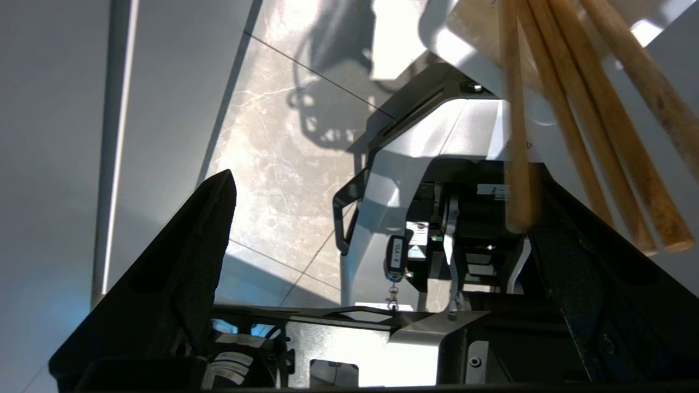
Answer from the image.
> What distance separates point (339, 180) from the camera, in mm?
approximately 913 mm
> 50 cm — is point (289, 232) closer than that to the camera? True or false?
false
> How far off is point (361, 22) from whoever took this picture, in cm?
approximately 71 cm
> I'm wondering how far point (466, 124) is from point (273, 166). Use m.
approximately 0.54 m
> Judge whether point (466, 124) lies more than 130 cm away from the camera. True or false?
false
